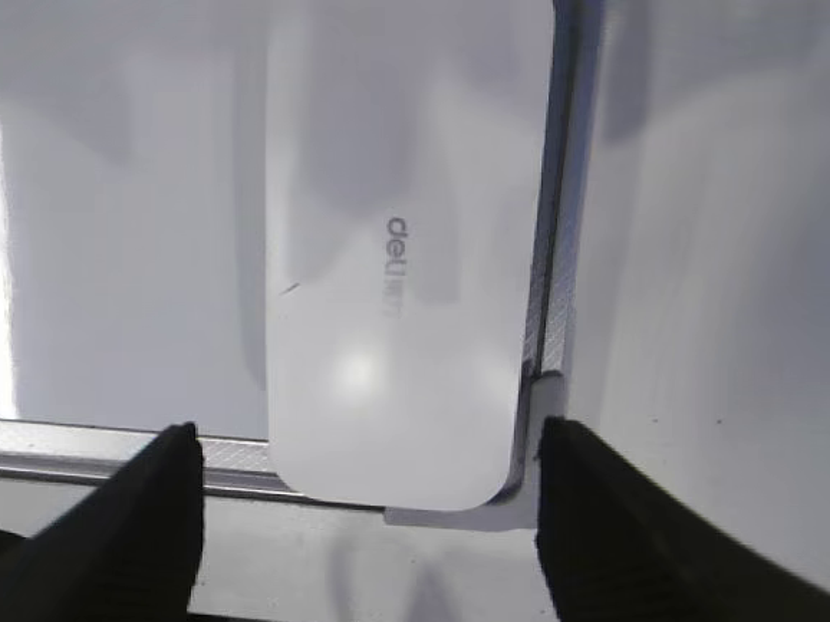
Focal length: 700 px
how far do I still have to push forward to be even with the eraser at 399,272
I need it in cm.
5.0 centimetres forward.

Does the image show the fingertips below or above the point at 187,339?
Below.

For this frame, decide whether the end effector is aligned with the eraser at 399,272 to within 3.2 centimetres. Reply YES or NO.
YES

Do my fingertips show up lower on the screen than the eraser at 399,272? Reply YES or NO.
YES.

